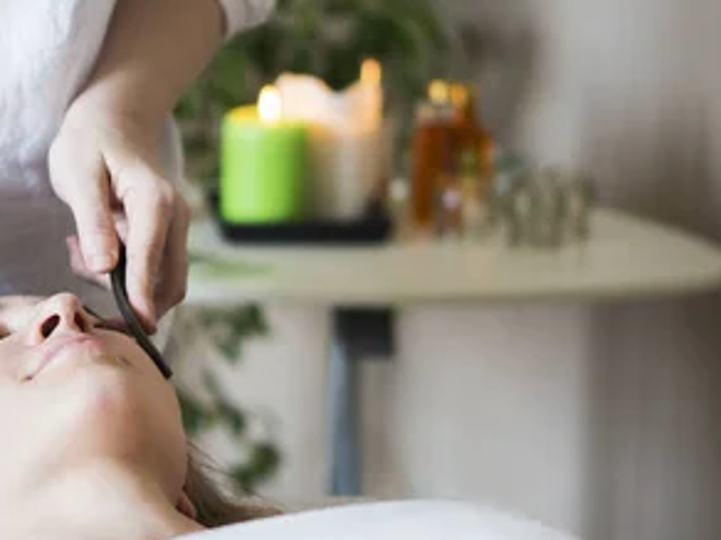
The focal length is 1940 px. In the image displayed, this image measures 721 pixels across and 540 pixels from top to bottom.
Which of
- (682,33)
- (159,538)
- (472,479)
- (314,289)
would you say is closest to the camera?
(159,538)

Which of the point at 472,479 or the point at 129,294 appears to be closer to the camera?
the point at 129,294

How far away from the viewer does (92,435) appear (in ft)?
4.11

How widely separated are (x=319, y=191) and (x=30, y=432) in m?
1.28

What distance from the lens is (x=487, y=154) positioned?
2632 mm

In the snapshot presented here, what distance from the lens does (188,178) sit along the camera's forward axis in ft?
10.0

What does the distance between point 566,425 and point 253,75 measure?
754mm

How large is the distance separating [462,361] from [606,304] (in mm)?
398

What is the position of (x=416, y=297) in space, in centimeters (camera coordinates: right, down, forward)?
(6, 3, 222)

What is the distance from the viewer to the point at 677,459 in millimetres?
2915

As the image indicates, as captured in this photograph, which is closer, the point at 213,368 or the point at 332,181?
the point at 332,181

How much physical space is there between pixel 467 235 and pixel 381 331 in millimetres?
173

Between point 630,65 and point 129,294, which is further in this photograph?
point 630,65

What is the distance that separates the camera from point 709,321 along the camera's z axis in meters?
2.83

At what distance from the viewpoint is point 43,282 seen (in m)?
1.39

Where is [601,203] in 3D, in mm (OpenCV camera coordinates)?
(367, -102, 3002)

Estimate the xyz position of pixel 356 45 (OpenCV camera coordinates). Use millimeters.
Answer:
(-6, -342, 2966)

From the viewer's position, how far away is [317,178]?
2.50 meters

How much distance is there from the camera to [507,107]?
3.24m

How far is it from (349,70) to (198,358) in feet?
2.70

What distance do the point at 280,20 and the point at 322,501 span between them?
5.18ft

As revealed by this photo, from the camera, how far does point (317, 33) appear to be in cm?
300

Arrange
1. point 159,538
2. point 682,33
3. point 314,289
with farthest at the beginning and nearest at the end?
point 682,33 → point 314,289 → point 159,538
